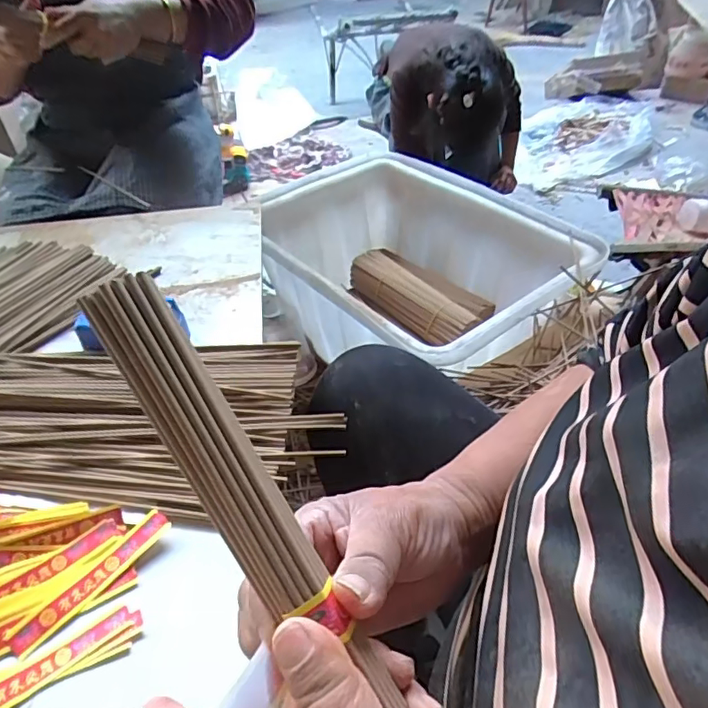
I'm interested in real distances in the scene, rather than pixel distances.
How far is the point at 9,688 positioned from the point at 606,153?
195.1cm

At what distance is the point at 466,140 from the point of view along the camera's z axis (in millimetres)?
1266

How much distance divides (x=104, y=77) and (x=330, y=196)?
450mm

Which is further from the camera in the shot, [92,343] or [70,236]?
[70,236]

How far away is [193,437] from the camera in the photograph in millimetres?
200

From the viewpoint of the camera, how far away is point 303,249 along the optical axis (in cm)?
115.0

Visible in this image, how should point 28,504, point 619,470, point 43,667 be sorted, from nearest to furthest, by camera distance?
point 619,470 → point 43,667 → point 28,504

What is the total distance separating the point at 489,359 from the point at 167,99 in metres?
0.78

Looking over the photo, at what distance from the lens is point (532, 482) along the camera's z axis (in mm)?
245

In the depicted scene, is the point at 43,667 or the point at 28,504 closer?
the point at 43,667

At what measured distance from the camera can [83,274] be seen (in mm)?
672

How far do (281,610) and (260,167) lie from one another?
171.1 cm

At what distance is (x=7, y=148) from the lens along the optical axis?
177.7 centimetres

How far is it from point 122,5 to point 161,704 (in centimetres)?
93.8

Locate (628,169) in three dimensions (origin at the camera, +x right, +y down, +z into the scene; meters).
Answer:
(0.863, -0.580, 1.721)

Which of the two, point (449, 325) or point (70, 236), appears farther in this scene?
point (449, 325)

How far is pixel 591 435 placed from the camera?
0.22m

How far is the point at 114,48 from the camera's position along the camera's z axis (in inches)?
33.87

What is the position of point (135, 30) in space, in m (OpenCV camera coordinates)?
(-0.328, -0.487, 0.823)

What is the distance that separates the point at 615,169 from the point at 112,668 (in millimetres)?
1853

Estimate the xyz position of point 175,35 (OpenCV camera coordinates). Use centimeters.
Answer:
(-28.9, -51.5, 88.4)

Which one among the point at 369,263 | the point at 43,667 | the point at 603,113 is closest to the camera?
the point at 43,667

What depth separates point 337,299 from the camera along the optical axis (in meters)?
0.81
